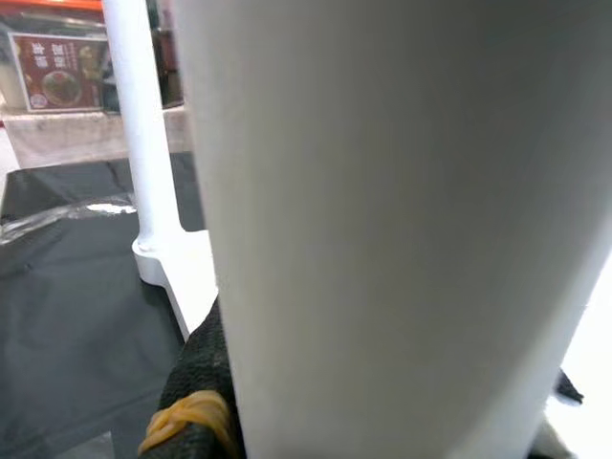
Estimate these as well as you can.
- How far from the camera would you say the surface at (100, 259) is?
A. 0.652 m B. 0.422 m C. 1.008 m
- B. 0.422 m
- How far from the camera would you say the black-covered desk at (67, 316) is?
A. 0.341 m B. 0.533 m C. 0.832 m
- A. 0.341 m
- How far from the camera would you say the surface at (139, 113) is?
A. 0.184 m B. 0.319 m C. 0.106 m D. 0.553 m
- B. 0.319 m
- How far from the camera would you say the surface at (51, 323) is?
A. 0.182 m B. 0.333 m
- B. 0.333 m
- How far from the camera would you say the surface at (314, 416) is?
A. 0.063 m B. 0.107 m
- A. 0.063 m
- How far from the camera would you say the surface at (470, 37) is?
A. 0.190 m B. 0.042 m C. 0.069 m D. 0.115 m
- B. 0.042 m
